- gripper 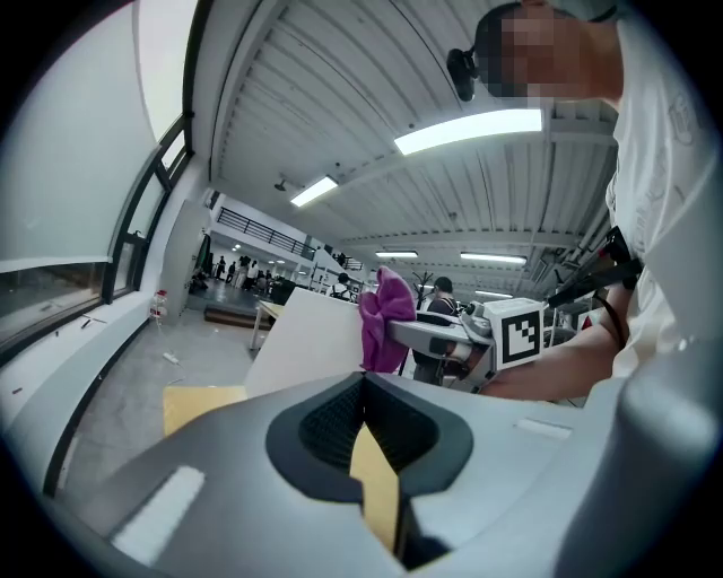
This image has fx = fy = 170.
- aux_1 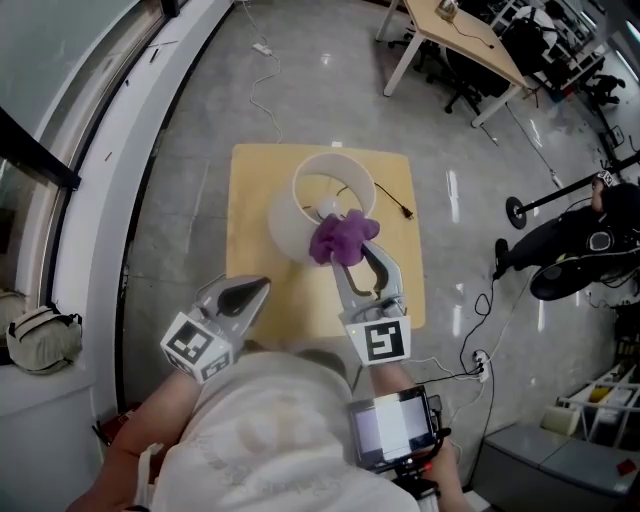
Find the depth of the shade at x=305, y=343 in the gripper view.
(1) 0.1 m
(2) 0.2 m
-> 2
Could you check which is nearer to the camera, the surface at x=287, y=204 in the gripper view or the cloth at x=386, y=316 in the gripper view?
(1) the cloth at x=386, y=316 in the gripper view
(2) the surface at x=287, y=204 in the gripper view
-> 1
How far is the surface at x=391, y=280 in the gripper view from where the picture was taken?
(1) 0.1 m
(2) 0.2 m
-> 2
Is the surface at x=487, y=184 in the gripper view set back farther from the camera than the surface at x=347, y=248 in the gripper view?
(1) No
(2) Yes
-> 1
